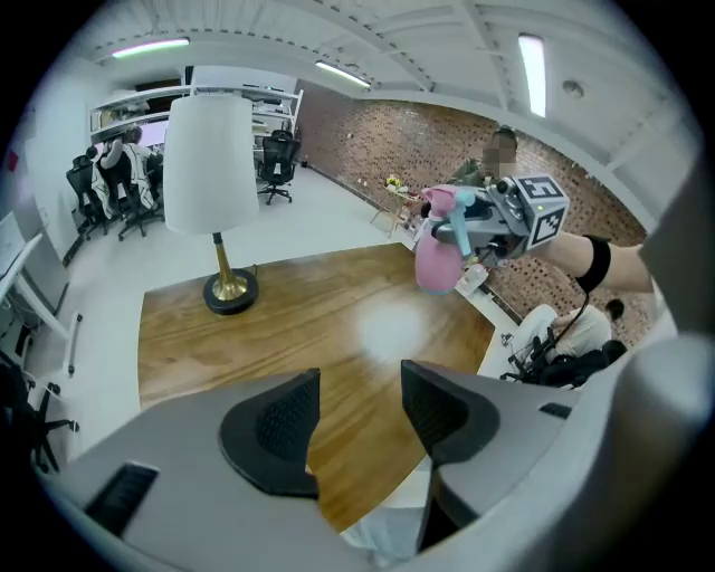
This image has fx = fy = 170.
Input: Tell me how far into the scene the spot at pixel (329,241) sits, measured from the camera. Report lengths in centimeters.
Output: ~202.9 cm
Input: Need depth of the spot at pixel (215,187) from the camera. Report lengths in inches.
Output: ~6.0 in
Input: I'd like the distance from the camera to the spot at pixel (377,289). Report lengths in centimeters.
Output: ~50.3 cm
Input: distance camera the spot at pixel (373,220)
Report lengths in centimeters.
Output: ~287.3 cm
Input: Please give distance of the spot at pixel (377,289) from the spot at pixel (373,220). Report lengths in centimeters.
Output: ~262.4 cm
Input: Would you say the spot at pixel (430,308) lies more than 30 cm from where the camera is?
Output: Yes
